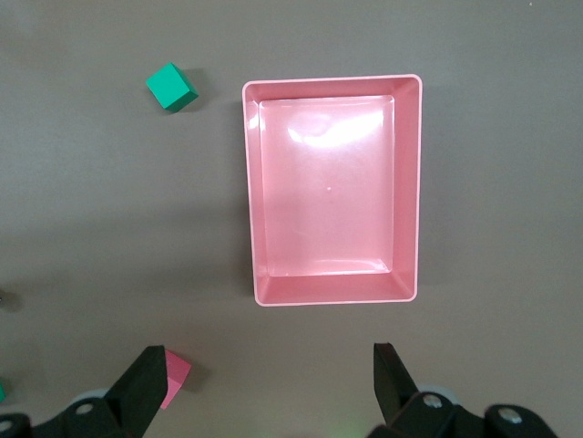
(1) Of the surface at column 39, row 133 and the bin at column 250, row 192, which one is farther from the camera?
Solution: surface at column 39, row 133
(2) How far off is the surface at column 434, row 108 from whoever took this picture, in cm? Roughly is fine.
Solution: 56
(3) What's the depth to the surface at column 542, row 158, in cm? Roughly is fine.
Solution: 57
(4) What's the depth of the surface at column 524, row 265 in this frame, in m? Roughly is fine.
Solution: 0.61
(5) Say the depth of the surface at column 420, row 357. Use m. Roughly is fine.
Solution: 0.65
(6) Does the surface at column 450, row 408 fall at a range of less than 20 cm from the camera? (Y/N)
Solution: Y.
